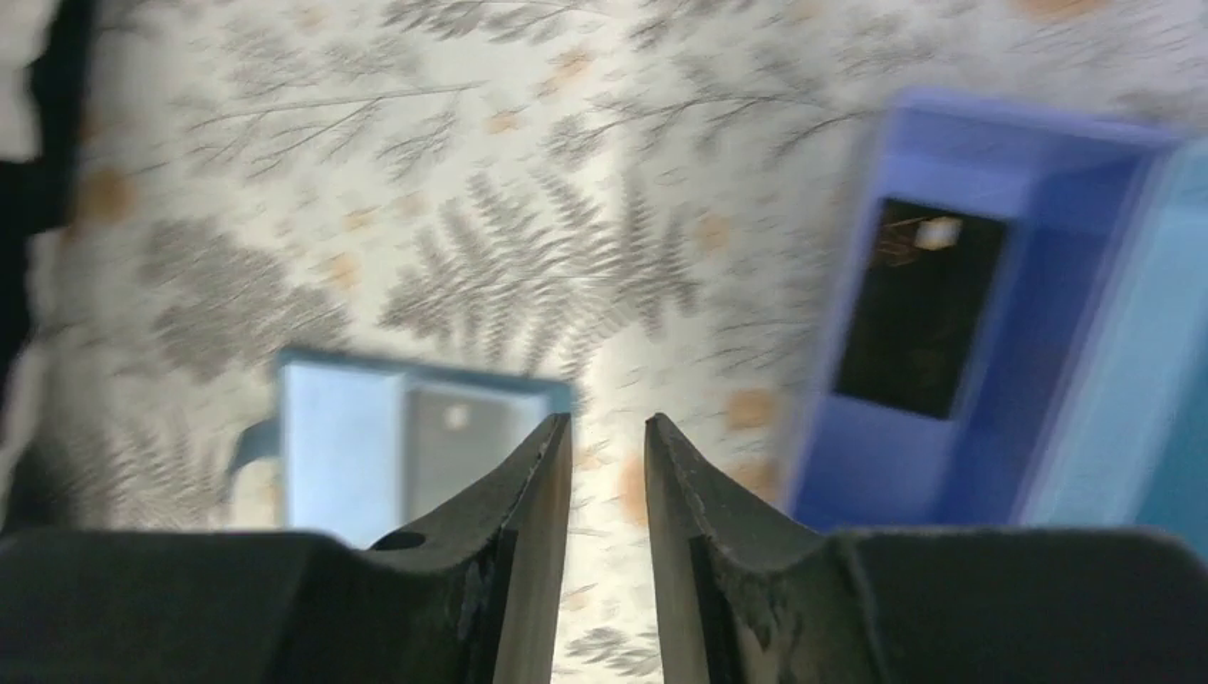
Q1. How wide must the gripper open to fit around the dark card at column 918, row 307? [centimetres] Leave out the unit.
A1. 4.8

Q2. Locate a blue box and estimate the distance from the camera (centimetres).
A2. column 997, row 314, 24.8 centimeters

